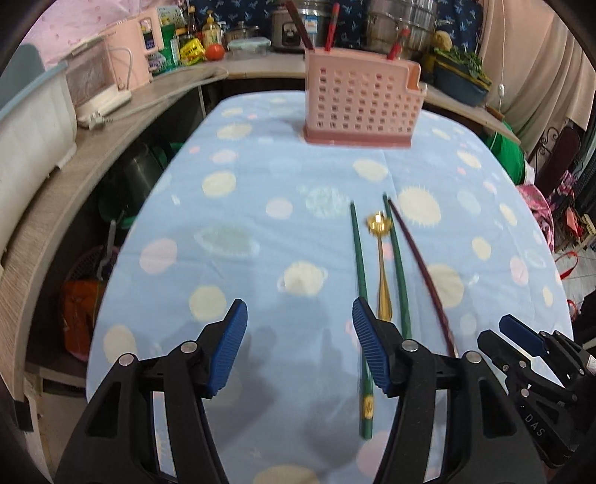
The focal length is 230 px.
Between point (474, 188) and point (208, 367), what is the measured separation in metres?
0.41

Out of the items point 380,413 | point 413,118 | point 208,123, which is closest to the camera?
point 380,413

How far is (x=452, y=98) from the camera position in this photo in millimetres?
547

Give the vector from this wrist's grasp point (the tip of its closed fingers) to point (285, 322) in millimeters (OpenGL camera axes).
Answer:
(-10, -33, -52)

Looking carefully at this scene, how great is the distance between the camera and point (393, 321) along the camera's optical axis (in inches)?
7.16

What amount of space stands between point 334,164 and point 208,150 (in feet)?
0.65

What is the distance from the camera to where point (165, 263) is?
20.9 cm

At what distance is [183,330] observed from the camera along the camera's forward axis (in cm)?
17.3

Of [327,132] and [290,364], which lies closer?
[290,364]

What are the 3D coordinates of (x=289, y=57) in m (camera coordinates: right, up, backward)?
(-0.030, 0.645, -0.612)

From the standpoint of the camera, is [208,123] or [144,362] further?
[208,123]

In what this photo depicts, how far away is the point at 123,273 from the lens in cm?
19.9

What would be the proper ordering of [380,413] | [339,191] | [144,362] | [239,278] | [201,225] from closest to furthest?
[144,362] → [380,413] → [239,278] → [201,225] → [339,191]

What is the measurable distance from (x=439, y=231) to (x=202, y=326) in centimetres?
27.4

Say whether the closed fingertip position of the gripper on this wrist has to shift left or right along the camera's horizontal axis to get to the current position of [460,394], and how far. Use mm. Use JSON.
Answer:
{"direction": "right", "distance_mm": 54}

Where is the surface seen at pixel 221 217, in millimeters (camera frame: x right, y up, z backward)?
(-86, 26, -244)

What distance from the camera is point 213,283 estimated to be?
20.0 cm

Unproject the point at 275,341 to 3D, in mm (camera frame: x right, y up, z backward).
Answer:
(-19, -81, -173)

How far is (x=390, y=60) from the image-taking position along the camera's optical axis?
9.80 inches

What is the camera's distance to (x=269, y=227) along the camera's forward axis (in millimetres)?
237

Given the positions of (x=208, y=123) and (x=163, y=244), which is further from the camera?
(x=208, y=123)

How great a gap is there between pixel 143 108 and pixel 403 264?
0.49 m

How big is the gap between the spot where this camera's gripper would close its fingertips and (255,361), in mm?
77

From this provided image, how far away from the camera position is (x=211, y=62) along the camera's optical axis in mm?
616

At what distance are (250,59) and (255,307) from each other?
0.82 m

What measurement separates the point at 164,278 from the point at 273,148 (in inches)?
9.24

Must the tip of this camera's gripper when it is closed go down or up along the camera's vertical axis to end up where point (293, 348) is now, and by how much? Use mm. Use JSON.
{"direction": "down", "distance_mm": 51}
